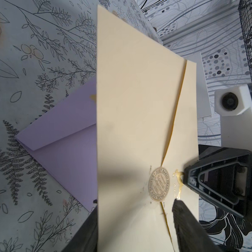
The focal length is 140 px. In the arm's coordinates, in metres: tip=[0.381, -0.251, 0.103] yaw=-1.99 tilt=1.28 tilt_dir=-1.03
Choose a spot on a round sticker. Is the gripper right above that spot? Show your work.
Round sticker: pixel (159, 189)
Spot straight below the gripper: (135, 207)
Gap right in the picture ≈ 0.022 m
Gap up in the picture ≈ 0.011 m
Picture right, in the arm's axes = (cos(yaw), sin(yaw)) = (cos(-1.99), sin(-1.99)) = (-0.407, -0.913)
Picture up, in the arm's axes = (-sin(yaw), cos(yaw)) = (0.913, -0.407)
Move = gap right · picture right + gap up · picture up = 0.022 · (-0.407, -0.913) + 0.011 · (0.913, -0.407) = (0.001, -0.025) m
New position = tip + move = (0.381, -0.251) + (0.001, -0.025) = (0.382, -0.276) m
Distance to move = √(0.001² + (-0.025)²) = 0.025 m
Lined up (within 0.02 m)? 0.025 ≥ 0.02, so no
